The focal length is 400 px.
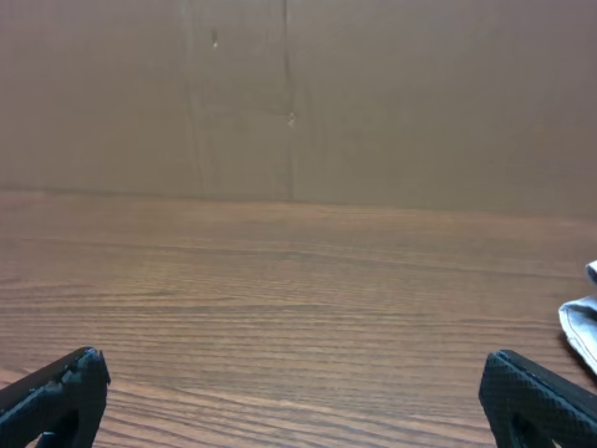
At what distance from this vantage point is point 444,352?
34.8cm

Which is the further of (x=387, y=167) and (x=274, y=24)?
(x=387, y=167)

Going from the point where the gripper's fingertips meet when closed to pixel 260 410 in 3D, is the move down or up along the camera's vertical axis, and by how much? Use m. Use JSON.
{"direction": "down", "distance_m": 0.103}

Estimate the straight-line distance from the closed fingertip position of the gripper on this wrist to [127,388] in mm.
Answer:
275

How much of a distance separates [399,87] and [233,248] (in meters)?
0.31

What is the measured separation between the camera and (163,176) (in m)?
0.65

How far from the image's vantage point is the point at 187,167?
0.64 metres

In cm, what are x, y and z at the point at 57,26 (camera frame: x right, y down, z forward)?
(-34.8, -28.5, 57.2)

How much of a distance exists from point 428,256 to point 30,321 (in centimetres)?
43.5

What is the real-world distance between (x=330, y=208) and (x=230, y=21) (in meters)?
0.30

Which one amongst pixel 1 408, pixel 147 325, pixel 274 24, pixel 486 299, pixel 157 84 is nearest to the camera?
pixel 1 408

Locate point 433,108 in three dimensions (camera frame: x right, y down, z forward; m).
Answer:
(0.184, -0.157, 0.550)

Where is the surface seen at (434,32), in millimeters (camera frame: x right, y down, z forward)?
(173, -242, 510)

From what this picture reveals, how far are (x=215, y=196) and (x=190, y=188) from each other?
0.140 feet

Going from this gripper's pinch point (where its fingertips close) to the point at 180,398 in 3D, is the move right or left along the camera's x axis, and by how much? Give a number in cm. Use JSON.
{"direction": "left", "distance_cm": 8.9}

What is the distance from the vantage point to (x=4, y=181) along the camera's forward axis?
71.0 centimetres

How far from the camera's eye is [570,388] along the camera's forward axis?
0.233 feet

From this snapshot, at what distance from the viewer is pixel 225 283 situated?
0.45 m

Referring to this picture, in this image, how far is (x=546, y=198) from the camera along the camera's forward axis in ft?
1.91

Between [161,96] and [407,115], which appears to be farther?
[161,96]

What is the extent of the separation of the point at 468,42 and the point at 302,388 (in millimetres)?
460

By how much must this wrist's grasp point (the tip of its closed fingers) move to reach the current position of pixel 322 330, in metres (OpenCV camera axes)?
(0.024, 0.064, 0.280)

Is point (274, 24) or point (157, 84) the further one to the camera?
point (157, 84)

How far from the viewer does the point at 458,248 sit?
508mm

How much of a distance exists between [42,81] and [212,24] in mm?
292

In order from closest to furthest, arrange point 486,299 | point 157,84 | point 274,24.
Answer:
1. point 486,299
2. point 274,24
3. point 157,84

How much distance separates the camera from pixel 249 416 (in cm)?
29.3
